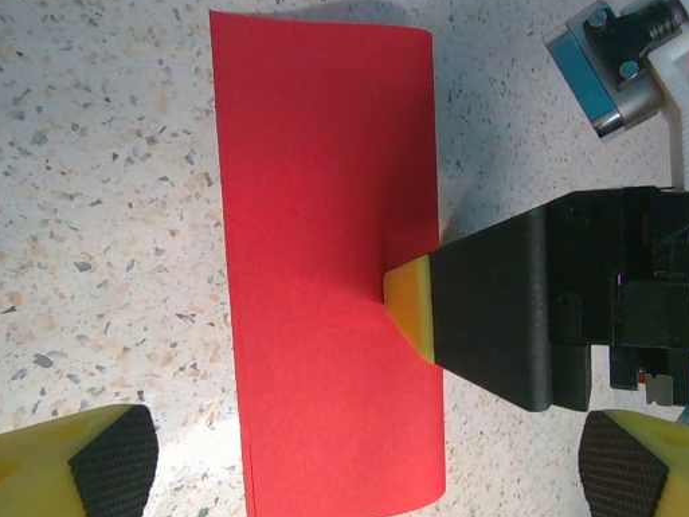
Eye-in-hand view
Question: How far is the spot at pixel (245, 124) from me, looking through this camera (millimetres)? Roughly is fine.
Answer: Approximately 173 millimeters

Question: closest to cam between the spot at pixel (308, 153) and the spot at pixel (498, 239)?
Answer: The spot at pixel (498, 239)

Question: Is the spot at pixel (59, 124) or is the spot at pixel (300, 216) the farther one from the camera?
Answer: The spot at pixel (300, 216)

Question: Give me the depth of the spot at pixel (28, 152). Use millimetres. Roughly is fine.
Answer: Approximately 134 millimeters

